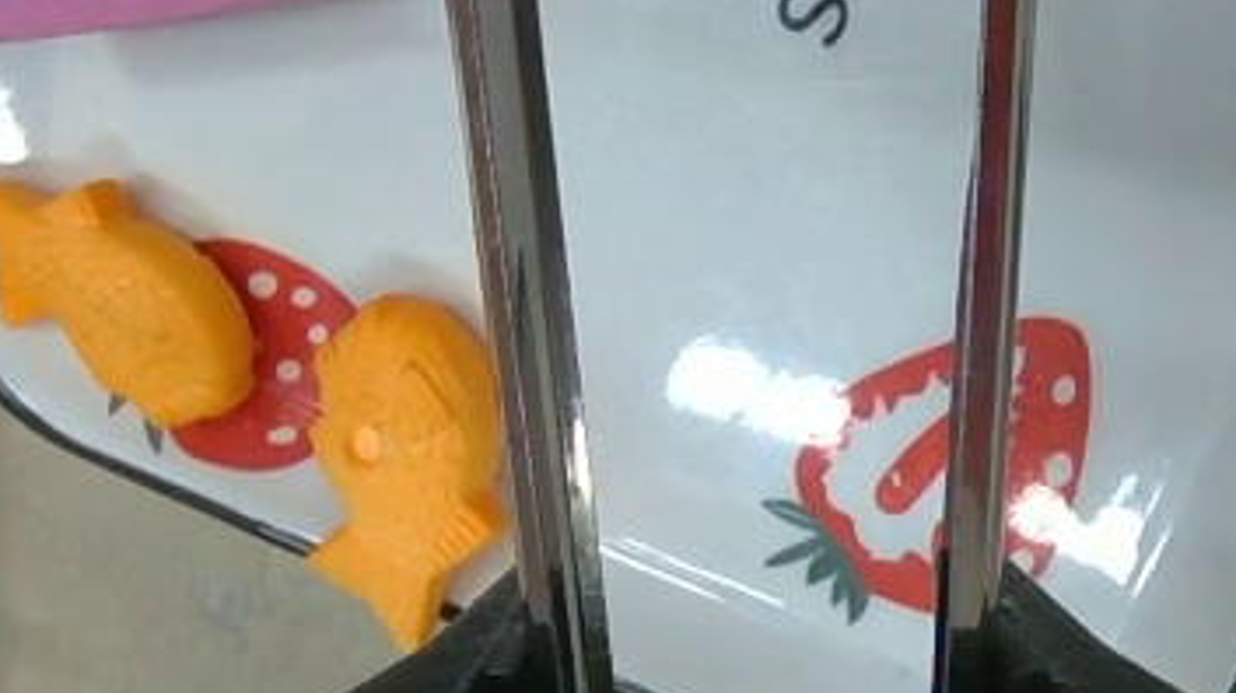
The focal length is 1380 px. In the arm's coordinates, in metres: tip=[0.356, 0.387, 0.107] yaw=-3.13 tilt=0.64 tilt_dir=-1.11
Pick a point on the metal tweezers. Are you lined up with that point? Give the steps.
Metal tweezers: pixel (568, 596)
Going straight down, the gripper lands at: (932, 358)
Error right in the picture ≈ -0.009 m
Error up in the picture ≈ 0.007 m (measured in the arm's xy plane; from this camera angle, the point appears below the landing spot)
Picture right, in the arm's axes = (cos(yaw), sin(yaw)) = (cos(-3.13), sin(-3.13)) = (-1.000, -0.012)
Picture up, in the arm's axes = (-sin(yaw), cos(yaw)) = (0.012, -1.000)
Move = error right · picture right + error up · picture up = -0.009 · (-1.000, -0.012) + 0.007 · (0.012, -1.000) = (0.009, -0.007) m
Goal = tip + move = (0.356, 0.387) + (0.009, -0.007) = (0.365, 0.380) m
Distance to move = √(0.009² + (-0.007)²) = 0.011 m
Lined up (within 0.02 m)? 0.011 < 0.02, so yes
